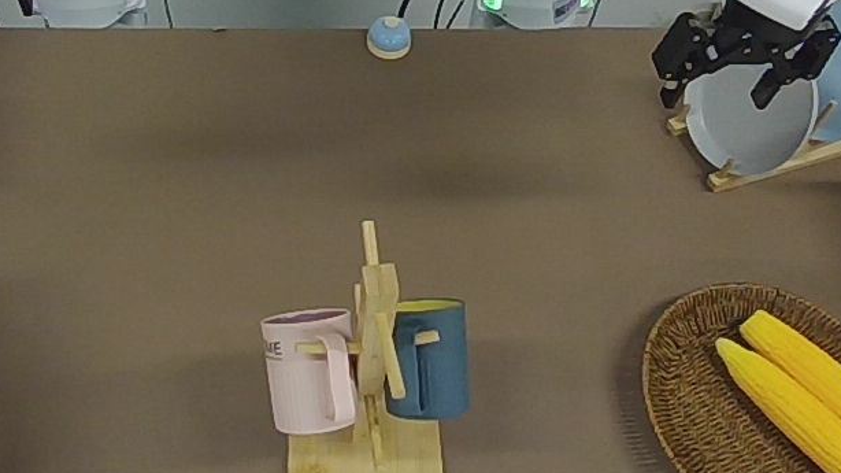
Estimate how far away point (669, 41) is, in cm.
75.7
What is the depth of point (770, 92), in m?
0.80
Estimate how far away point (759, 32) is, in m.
0.70
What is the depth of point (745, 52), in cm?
73.8
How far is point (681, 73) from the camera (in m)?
0.77
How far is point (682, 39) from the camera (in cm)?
73.6
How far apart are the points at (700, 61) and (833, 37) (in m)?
0.11
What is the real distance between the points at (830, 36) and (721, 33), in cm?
9.9
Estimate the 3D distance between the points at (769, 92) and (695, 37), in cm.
13.0
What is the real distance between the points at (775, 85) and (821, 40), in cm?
6.0
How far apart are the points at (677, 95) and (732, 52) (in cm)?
6.6
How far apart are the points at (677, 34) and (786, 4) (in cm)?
12.7
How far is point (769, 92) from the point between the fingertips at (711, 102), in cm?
5.0
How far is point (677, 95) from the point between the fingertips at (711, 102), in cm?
5.4
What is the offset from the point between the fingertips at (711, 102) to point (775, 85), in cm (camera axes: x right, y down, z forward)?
4.7, -1.3, -3.0
